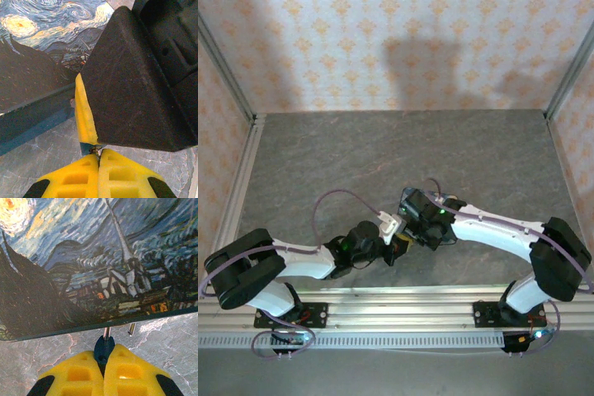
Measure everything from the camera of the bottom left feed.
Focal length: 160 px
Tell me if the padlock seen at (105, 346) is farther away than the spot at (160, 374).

Yes.

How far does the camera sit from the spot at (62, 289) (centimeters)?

6.9 cm.

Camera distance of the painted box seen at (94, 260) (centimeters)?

6.0 cm.

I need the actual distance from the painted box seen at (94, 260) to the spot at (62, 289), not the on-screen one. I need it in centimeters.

2.0 cm.

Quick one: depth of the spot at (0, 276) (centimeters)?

7.9 cm.

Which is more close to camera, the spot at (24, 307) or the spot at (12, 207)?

The spot at (12, 207).

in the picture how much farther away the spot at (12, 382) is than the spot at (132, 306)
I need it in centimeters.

20.6 cm.

